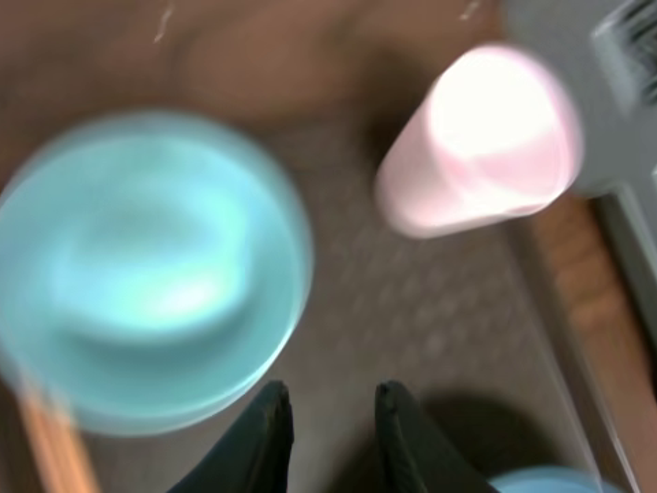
### What vertical offset, in the gripper frame, lies between the pink cup and the gripper's approach axis? No need to be exact. Say it as you would aloud.
Up by ten millimetres

### I'm aiming for the small light-blue bowl at (x=143, y=278): left or right from here?
Left

### To get my fingers lined up with the pink cup, which way and how far do I move sideways? No need to be exact. Say it as you would aloud.
Right by seventy-nine millimetres

